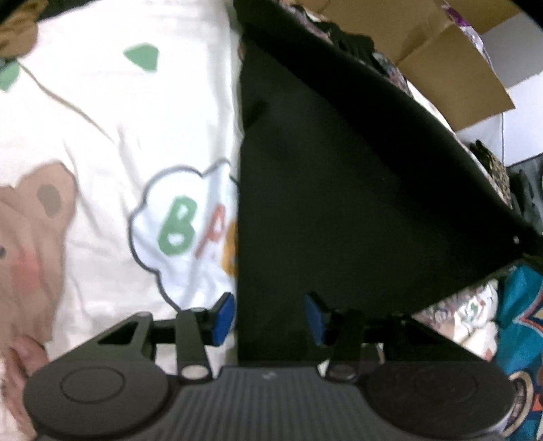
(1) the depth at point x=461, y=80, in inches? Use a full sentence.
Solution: Point x=461, y=80 is at a depth of 13.2 inches.
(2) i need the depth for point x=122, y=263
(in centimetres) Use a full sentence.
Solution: In camera coordinates, point x=122, y=263 has a depth of 16.7 centimetres.
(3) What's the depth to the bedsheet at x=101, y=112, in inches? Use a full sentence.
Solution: Relative to the camera, the bedsheet at x=101, y=112 sits at a depth of 6.8 inches.
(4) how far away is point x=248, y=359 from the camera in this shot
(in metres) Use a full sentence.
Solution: Point x=248, y=359 appears at a camera distance of 0.192 metres.
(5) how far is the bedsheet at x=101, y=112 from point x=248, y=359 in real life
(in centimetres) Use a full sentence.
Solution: In the real scene, point x=248, y=359 and the bedsheet at x=101, y=112 are separated by 25.8 centimetres, point to point.
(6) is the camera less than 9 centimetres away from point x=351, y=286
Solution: No
